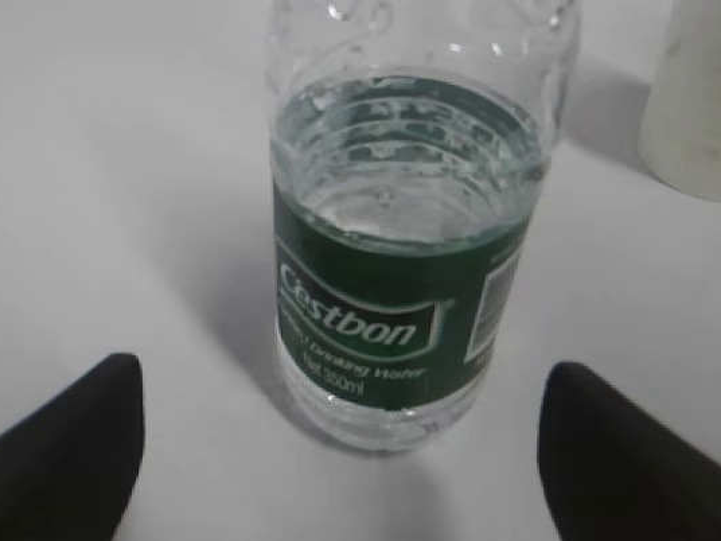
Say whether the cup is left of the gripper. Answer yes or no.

no

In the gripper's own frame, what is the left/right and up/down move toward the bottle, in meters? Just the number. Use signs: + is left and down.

[-0.040, -0.038]

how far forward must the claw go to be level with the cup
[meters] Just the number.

0.140

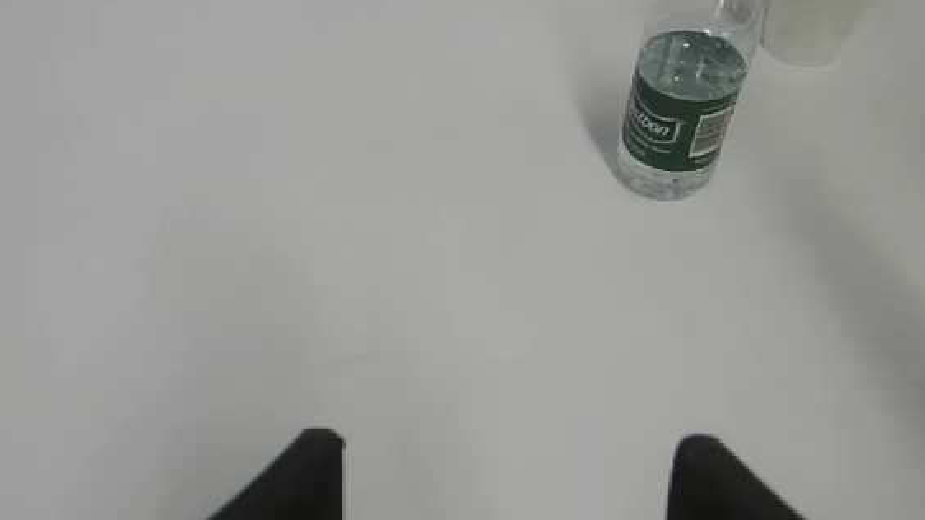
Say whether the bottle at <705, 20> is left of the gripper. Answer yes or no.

no

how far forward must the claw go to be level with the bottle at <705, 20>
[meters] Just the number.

0.306

